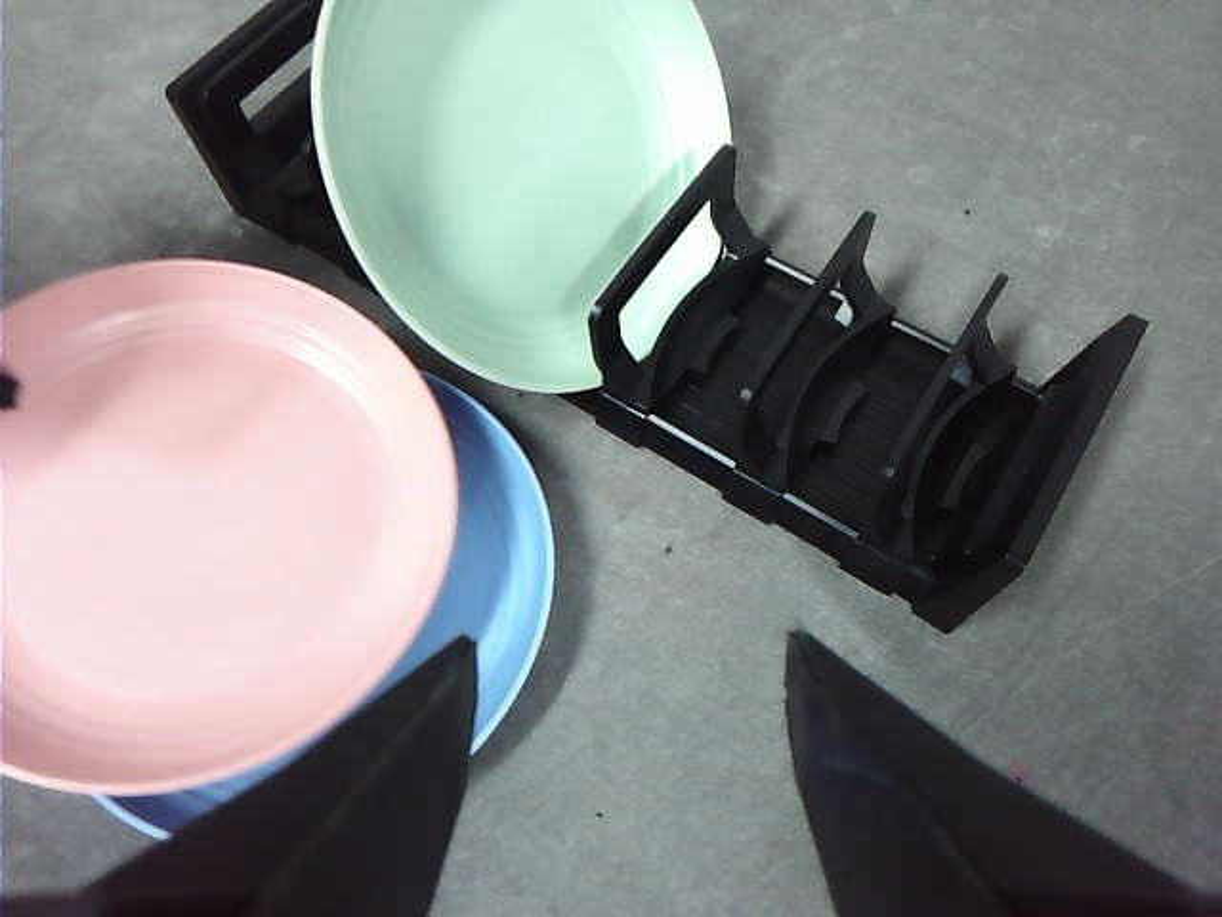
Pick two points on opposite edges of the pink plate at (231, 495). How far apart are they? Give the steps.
True span ≈ 18.3 cm
Edges: (228, 264), (228, 776)
Apparent span = 776 - 264 = 512 px
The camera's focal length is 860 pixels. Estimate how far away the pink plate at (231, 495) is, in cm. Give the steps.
Depth = focal length * true span / apparent span = 860 * 18.3 / 512 = 30.7 cm
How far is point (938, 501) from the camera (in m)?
0.360
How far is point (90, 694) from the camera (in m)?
0.296
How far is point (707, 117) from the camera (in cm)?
39.8
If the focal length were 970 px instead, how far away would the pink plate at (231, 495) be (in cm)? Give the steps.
Depth = focal length * true span / apparent span = 970 * 18.3 / 512 = 34.7 cm
